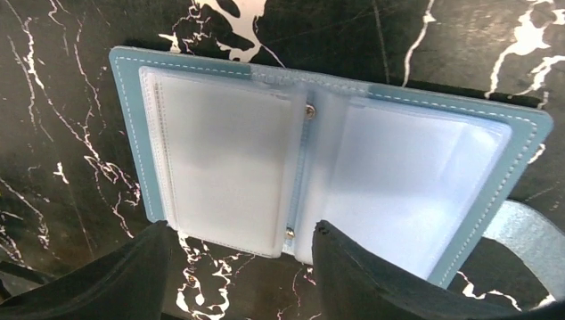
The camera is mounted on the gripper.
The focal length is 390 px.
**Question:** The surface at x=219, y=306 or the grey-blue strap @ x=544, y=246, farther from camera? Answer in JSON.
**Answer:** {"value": "surface at x=219, y=306"}

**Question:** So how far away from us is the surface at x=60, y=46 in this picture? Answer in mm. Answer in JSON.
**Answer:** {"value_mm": 159}

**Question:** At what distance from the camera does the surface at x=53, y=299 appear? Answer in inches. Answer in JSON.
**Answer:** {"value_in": 3}

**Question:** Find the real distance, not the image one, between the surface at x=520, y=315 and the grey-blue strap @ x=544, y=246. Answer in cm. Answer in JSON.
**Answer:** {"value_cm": 14}

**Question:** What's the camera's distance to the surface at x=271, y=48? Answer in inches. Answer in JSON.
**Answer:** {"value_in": 6}

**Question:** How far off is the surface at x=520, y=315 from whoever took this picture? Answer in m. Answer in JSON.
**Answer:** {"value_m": 0.04}

